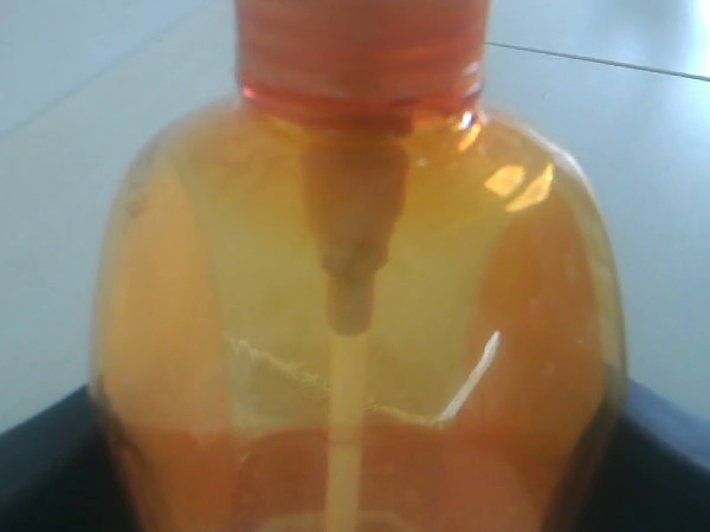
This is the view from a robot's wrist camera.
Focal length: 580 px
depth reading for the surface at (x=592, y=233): 354 mm
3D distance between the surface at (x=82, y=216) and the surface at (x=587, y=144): 360 mm
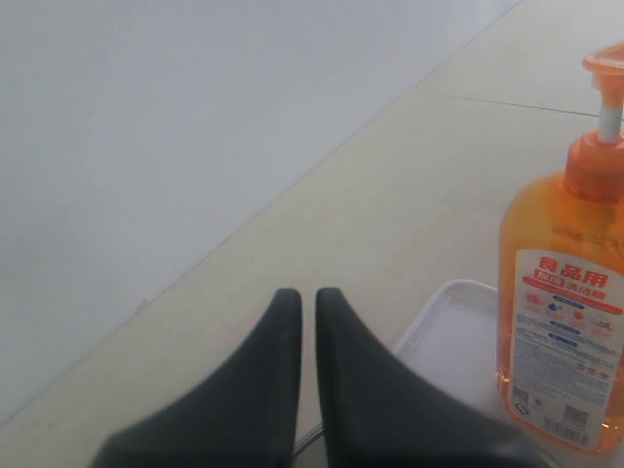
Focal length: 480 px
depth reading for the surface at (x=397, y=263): 546 mm
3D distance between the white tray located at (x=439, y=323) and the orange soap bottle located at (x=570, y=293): 228 mm
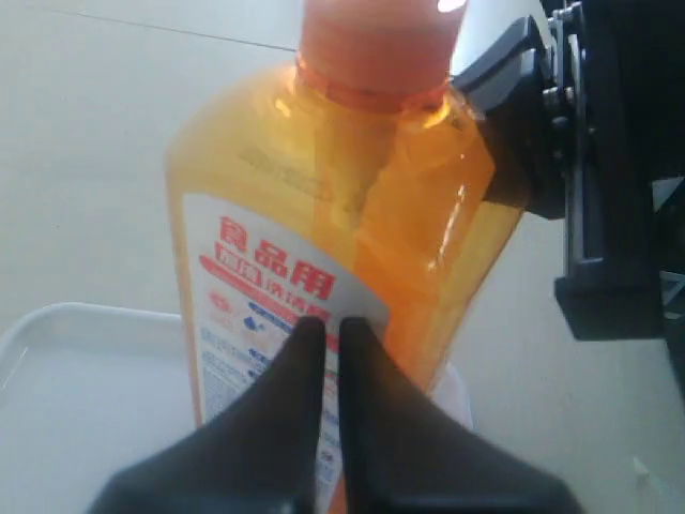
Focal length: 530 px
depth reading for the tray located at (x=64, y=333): 307 mm
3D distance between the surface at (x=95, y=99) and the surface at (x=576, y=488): 456 mm
